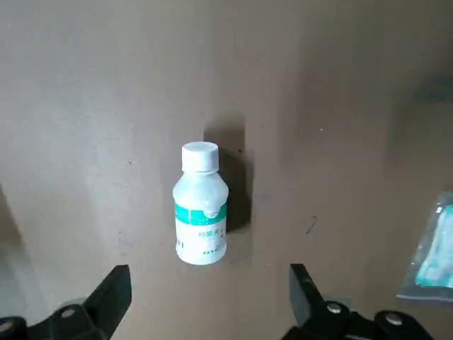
Input: How wide is the disinfectant, so I know how far to open the claw? I need it in centimeters. A rough figure will do. Leave out the unit.
Output: 4
Input: How long is it, the disinfectant? I need it in centimeters. A rough figure will do. Leave out the unit.
Output: 10
